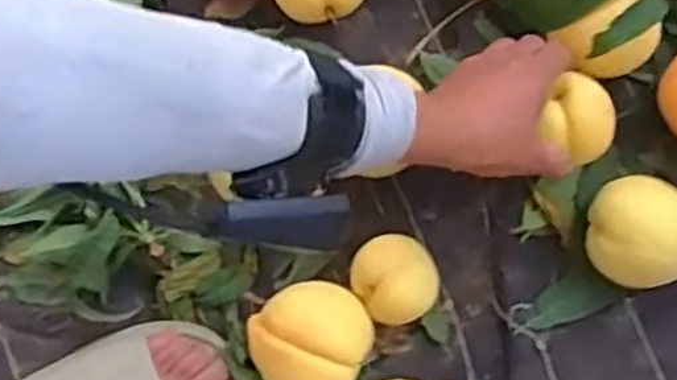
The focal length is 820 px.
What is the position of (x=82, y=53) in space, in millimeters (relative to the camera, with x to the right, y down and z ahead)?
(-85, -46, 282)

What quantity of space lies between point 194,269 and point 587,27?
0.316 m

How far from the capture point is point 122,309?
0.587 metres

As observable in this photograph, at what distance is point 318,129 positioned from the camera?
0.381 m

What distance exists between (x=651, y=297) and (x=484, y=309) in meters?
0.116

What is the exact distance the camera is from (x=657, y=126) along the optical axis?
57.5 cm

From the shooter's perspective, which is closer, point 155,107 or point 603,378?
point 155,107

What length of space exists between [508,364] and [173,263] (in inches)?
9.51

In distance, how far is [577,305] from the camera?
0.558 meters

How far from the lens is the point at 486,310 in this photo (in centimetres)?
57.1

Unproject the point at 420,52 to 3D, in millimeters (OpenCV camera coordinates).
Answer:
(61, -102, 599)

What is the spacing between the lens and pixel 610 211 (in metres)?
0.528

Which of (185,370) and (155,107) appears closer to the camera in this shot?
(155,107)

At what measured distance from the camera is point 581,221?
0.569m

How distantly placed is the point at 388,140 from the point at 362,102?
0.029 m

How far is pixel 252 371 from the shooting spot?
55.5cm

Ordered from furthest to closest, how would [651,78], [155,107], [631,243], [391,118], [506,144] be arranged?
[651,78] > [631,243] > [506,144] > [391,118] > [155,107]

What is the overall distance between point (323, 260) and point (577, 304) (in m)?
0.178

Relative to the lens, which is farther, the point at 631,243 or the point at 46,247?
the point at 46,247

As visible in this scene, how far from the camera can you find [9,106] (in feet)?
0.852

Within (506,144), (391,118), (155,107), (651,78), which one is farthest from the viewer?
(651,78)

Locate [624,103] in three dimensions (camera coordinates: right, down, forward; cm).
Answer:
(21.0, -6.3, 58.0)

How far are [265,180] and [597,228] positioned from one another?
0.820ft
